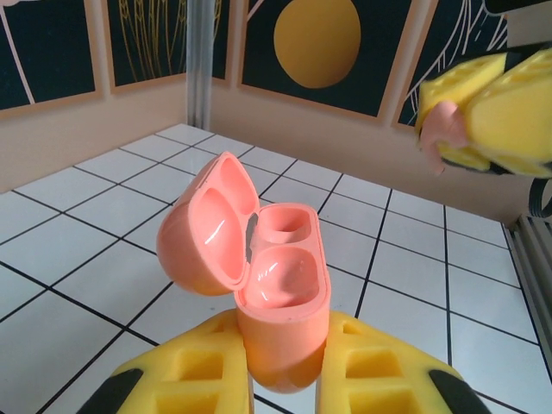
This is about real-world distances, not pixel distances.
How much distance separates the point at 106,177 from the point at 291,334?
1.836 ft

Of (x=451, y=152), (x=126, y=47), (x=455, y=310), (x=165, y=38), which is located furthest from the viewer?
(x=165, y=38)

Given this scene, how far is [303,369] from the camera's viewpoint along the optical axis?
75 millimetres

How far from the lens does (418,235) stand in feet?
1.763

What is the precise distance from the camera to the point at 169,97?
2.424 ft

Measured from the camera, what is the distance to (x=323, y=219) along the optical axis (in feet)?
1.769

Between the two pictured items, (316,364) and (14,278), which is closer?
(316,364)

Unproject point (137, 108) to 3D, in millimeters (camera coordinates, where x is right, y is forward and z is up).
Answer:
(-267, 662, 196)

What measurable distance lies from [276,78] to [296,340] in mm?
731

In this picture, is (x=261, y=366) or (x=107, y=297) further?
(x=107, y=297)

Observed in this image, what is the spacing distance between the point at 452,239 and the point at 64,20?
666 mm

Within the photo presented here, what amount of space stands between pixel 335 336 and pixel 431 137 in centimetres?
11.0

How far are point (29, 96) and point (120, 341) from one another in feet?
1.227

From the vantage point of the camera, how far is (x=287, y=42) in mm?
693

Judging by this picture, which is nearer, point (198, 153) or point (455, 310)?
point (455, 310)

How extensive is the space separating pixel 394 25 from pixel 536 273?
0.477 m

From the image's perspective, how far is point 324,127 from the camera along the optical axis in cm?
73.6

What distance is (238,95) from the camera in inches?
30.86

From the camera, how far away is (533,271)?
52.4cm

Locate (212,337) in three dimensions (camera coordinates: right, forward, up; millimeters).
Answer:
(-14, 75, -28)

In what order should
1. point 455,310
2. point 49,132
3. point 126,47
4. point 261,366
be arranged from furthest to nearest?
point 126,47 → point 49,132 → point 455,310 → point 261,366

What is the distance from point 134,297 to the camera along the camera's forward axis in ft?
1.167

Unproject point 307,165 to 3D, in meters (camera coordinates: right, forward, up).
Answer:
(0.068, 0.705, 0.090)
